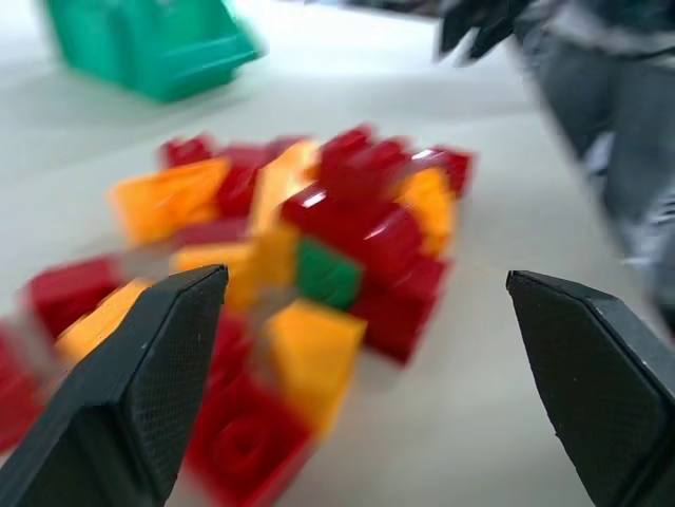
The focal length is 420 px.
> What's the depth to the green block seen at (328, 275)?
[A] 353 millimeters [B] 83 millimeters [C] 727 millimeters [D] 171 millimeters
D
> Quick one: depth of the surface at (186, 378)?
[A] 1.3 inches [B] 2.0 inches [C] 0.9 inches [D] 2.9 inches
D
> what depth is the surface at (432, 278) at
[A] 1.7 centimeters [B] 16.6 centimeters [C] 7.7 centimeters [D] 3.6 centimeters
B
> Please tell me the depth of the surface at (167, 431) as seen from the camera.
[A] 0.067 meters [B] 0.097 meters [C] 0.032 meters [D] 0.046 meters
A
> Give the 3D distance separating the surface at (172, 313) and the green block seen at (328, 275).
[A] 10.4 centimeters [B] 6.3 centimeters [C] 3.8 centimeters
A
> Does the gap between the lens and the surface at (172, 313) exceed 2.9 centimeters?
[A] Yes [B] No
A
